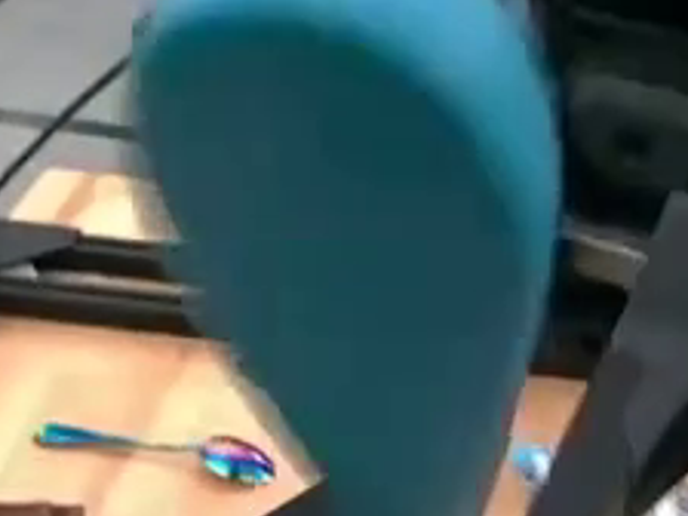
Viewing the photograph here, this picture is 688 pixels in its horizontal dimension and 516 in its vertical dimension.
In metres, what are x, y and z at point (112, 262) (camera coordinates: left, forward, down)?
(0.151, 0.710, 0.004)

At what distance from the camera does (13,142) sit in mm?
2575

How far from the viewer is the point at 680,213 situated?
146 mm

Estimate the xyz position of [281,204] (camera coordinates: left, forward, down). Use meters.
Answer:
(0.003, 0.062, -0.003)

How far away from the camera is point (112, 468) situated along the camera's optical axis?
573mm

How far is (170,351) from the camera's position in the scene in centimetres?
65.7

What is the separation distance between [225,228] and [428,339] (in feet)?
0.052

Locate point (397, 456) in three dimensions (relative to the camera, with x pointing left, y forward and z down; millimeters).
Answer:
(-4, 79, 16)

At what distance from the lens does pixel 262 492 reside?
562 millimetres

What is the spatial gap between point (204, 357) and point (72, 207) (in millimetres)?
193

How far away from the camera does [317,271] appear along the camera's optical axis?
0.066 m

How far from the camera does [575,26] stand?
170 millimetres

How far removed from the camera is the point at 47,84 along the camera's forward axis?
9.294ft

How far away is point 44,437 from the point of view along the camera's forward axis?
59.1 cm

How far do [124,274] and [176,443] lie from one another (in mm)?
159
